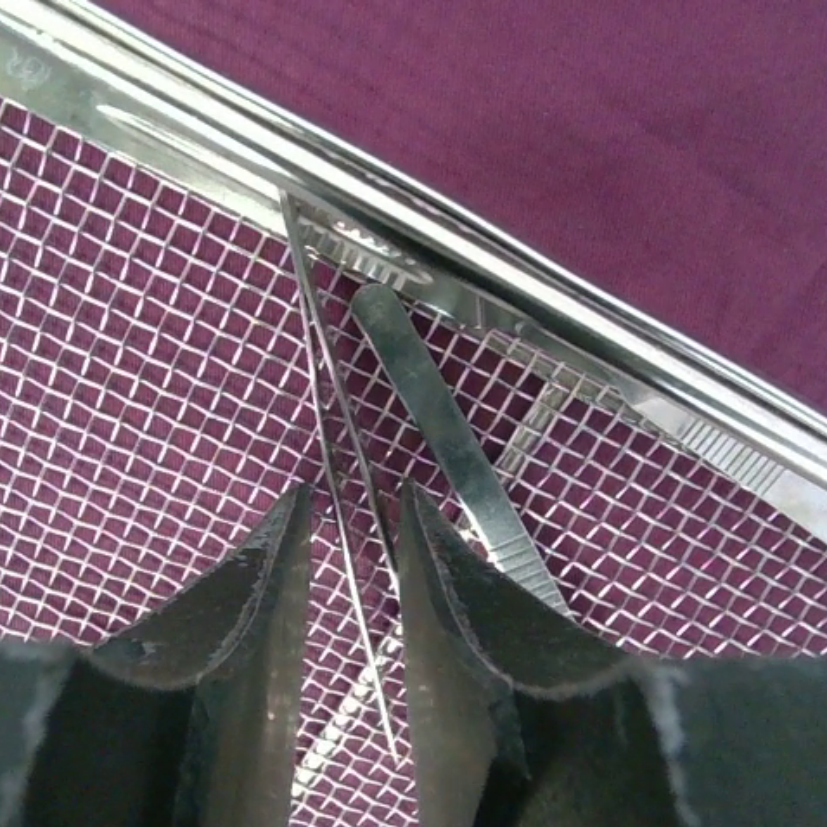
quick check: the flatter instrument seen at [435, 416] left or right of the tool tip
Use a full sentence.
To bring the tool in line with the flatter instrument seen at [435, 416], nudge it right.

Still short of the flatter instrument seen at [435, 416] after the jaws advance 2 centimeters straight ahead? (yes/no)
No

